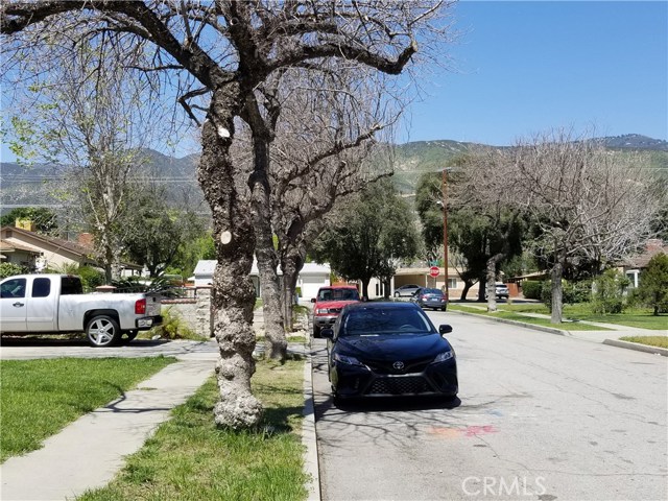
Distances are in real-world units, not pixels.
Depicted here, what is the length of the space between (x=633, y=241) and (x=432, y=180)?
1801 cm

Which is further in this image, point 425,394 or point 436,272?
point 436,272

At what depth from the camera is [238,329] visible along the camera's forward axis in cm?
773

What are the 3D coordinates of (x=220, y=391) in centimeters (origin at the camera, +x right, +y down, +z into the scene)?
(-125, 156, 764)

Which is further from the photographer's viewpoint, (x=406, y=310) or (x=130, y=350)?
(x=130, y=350)

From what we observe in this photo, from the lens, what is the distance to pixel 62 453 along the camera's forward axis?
6957 mm

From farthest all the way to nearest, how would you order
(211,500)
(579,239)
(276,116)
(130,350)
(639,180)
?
(639,180), (579,239), (130,350), (276,116), (211,500)

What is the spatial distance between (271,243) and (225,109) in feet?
25.0

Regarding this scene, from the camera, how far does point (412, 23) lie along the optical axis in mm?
10211

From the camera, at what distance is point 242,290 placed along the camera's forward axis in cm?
782

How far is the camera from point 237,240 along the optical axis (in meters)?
7.75

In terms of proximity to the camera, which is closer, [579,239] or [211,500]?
[211,500]

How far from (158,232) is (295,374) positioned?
1697 inches

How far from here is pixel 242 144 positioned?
71.9ft

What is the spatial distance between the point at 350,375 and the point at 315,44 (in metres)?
5.02

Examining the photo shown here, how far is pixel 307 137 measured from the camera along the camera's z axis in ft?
64.5

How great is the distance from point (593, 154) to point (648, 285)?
21.4 ft

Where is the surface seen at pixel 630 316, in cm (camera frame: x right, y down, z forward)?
(1349, 301, 3148)

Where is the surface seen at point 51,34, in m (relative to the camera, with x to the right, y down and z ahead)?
(-4.18, -3.19, 10.27)

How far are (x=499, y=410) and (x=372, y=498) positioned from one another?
4298 mm

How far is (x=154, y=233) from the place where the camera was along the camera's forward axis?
176ft

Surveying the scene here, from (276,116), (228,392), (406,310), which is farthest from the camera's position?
(276,116)

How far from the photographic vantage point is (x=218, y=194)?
25.3 ft
